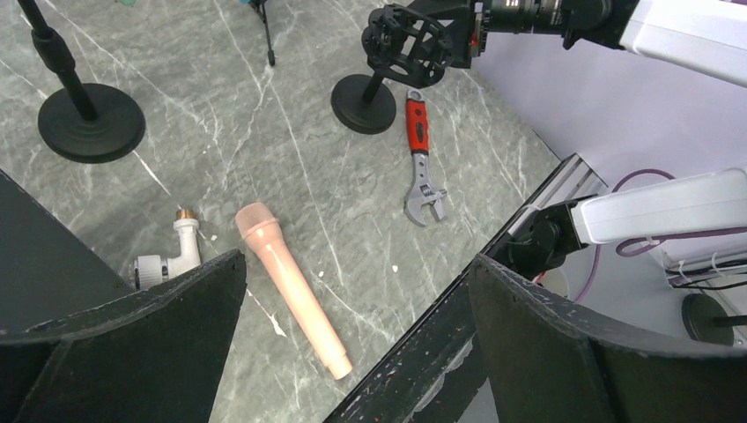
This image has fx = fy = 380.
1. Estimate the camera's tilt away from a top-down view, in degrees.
29°.
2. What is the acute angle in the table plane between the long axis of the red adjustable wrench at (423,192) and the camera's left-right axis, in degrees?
85°.
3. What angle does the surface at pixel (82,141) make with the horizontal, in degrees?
8°.
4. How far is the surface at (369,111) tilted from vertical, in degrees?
85°.
